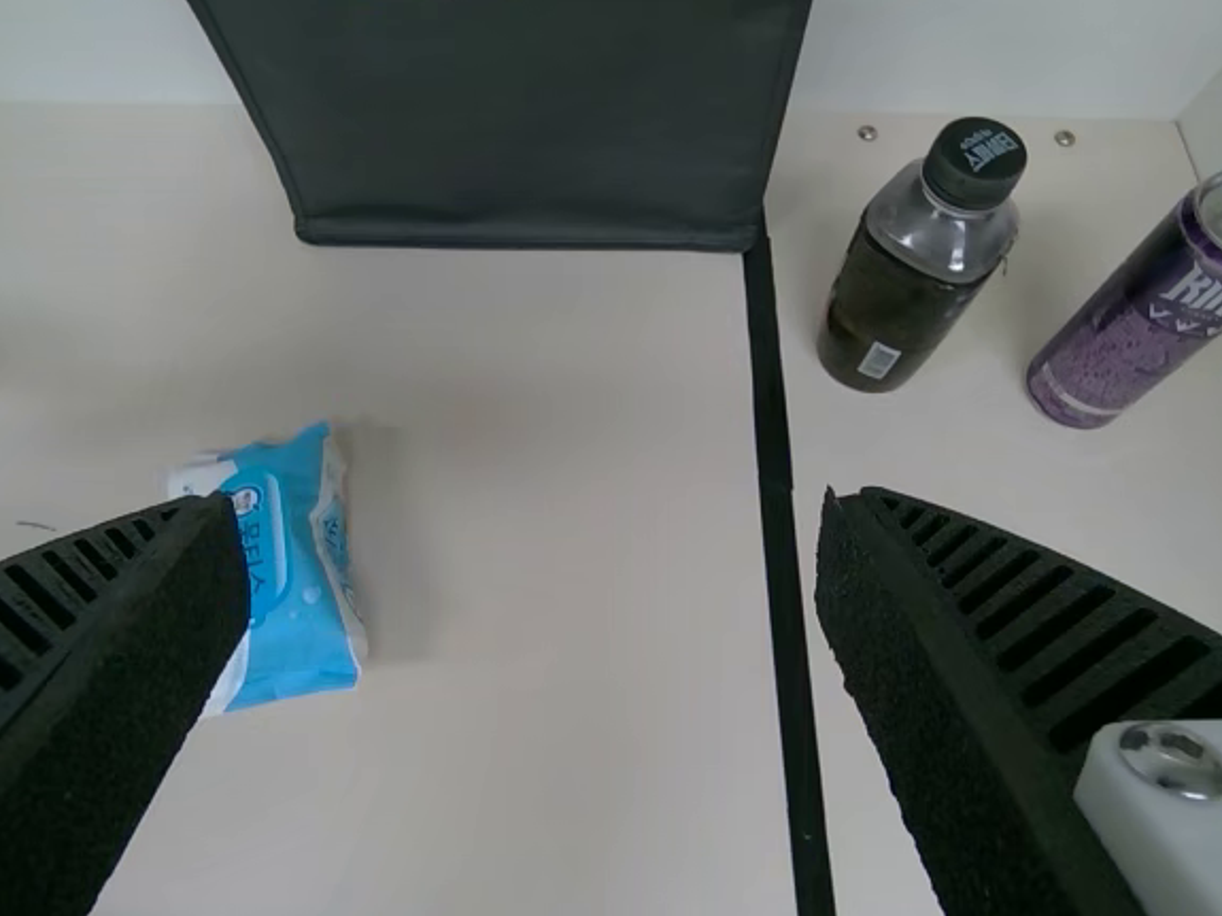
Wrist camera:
Q1. Before the grasp: does the bottle at (x=938, y=228) fit within a 3 cm grip aperture?
A1. No.

Q2. Now find how far the bottle at (x=938, y=228) is from the purple can at (x=1197, y=275). (in centimetres)
A2. 11.5

Q3. Could you tell me how far apart the wet wipes pack at (x=285, y=487) and the black strip at (x=815, y=897) really are in centimetres?
A3. 32.2

